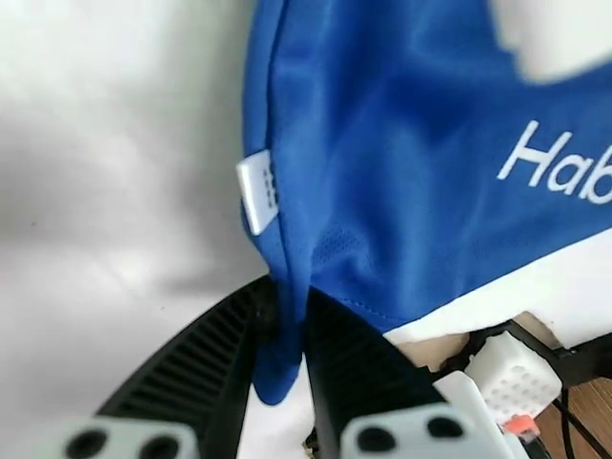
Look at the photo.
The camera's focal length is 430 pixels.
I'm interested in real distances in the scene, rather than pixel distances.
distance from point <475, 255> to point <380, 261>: 3.8 cm.
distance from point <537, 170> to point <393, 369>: 8.5 cm.
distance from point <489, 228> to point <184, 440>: 11.7 cm.
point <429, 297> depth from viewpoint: 15.6 cm.
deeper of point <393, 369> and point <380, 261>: Point <380, 261>.
